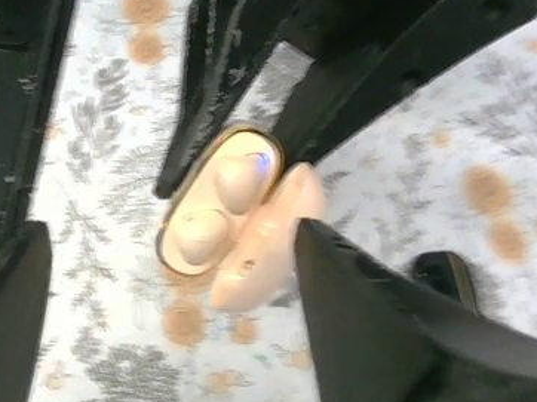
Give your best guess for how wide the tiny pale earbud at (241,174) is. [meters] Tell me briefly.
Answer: The real width of the tiny pale earbud at (241,174) is roughly 0.015 m.
